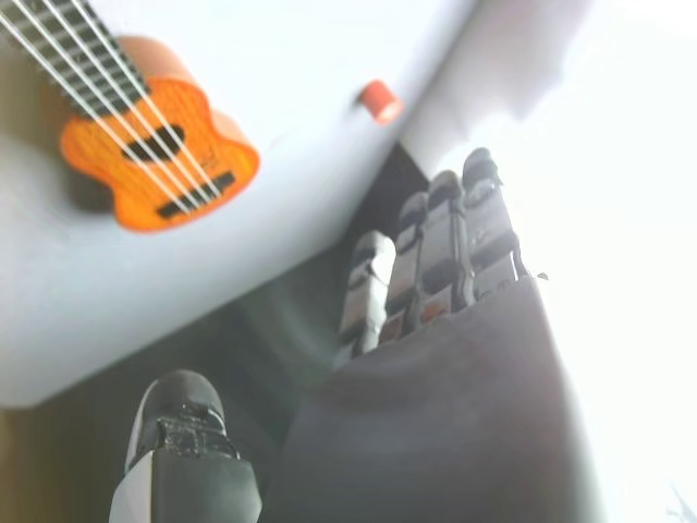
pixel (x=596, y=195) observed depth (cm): 37.6
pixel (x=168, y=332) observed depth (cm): 65.6
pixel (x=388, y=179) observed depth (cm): 61.2
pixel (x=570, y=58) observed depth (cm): 29.8
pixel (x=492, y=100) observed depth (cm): 37.4
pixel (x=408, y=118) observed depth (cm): 46.2
